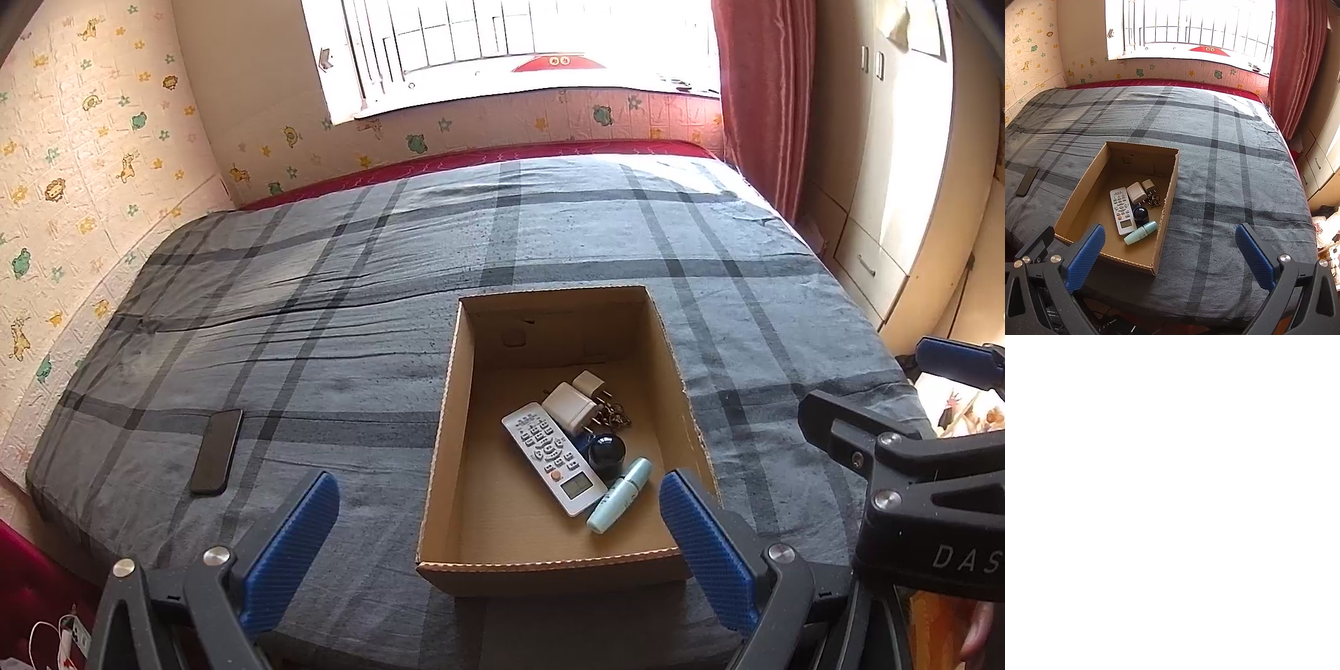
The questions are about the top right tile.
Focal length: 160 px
Query: I'd like to know the distance between the open cardboard box seen at (1082,185) and the light green tube seen at (1140,232).
1: 17.9 centimeters
2: 29.3 centimeters
Result: 1
Query: How far is the white remote seen at (1121,210) from me, looking through this camera?
1: 37.7 centimeters
2: 105.5 centimeters
3: 63.0 centimeters
Result: 1
Query: Can you measure pixel (1046,212) to the white remote seen at (1121,210)?
1: 8.0 centimeters
2: 27.4 centimeters
3: 14.8 centimeters
Result: 2
Query: What's the z-distance of the light green tube seen at (1140,232) from the camera?
1: 33.5 centimeters
2: 46.9 centimeters
Result: 1
Query: Estimate how far pixel (1170,168) lies from pixel (1111,53) in the physical scene.
1: 37.4 centimeters
2: 58.8 centimeters
3: 145.4 centimeters
4: 92.4 centimeters
Result: 3
Query: How far is it from pixel (1135,144) over to pixel (1207,178)?
1: 46.5 centimeters
2: 23.7 centimeters
Result: 2
